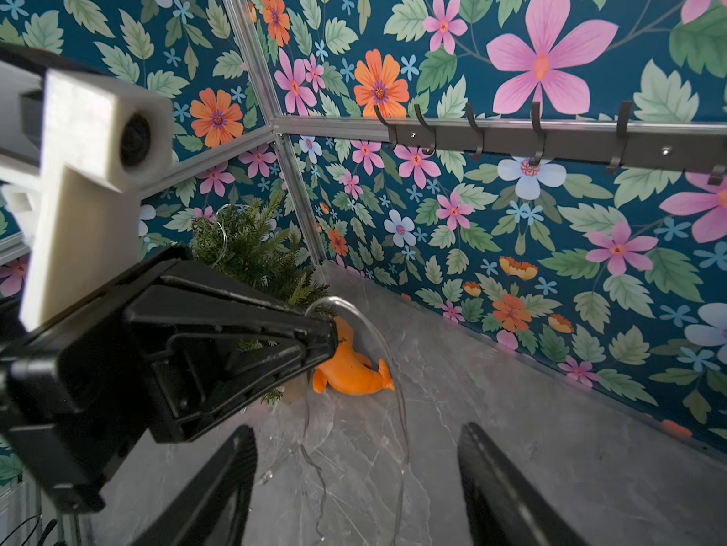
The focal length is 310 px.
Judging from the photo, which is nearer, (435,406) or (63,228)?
(63,228)

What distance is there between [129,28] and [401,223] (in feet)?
1.997

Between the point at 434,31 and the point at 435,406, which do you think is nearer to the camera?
the point at 434,31

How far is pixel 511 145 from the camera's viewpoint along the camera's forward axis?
0.393 m

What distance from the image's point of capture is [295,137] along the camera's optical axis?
0.760 m

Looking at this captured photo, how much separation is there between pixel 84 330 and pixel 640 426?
0.682 m

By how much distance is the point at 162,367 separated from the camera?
125 mm

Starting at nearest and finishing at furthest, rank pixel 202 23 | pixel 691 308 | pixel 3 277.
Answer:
pixel 691 308, pixel 3 277, pixel 202 23

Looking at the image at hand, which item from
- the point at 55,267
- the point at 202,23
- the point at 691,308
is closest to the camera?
the point at 55,267

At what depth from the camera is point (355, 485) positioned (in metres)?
0.501

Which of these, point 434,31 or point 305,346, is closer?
point 305,346

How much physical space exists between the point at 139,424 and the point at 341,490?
46.1 cm

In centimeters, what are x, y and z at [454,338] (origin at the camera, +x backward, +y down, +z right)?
(-67.1, 13.0, 19.3)

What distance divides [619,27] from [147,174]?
1.383 feet

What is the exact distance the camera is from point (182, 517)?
0.215ft

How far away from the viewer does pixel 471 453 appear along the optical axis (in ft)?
0.271

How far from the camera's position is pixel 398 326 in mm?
735

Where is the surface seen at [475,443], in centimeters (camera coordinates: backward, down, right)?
(-8.4, 4.2, 3.0)

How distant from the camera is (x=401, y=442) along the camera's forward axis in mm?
538

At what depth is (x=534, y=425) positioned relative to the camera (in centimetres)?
52.4

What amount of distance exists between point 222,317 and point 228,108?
2.345ft

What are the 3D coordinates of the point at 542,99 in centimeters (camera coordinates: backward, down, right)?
(-37.5, -19.4, 21.4)

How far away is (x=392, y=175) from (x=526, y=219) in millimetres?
253
